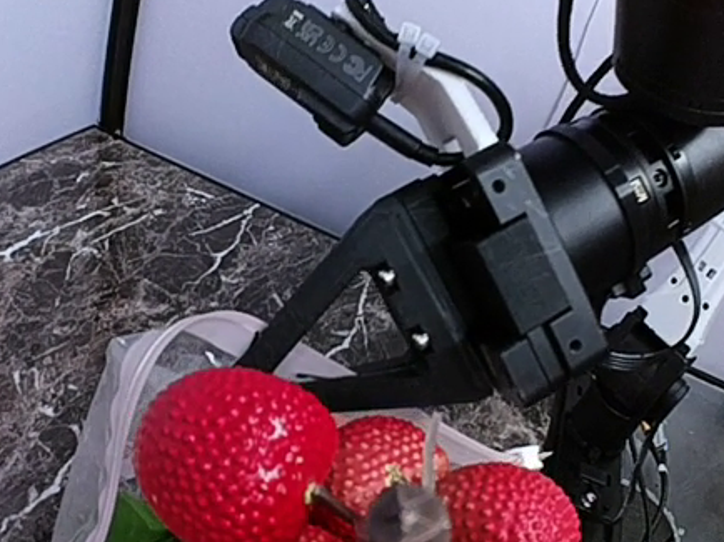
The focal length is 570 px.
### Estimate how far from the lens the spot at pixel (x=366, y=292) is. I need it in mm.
623 millimetres

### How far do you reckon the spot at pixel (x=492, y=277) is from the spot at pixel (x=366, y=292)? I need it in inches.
19.3 inches

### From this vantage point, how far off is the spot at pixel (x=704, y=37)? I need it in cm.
12.2 centimetres

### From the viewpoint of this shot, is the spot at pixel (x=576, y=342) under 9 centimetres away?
no

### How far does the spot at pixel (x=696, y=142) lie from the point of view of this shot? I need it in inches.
6.4 inches

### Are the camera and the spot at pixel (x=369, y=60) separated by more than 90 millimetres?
yes

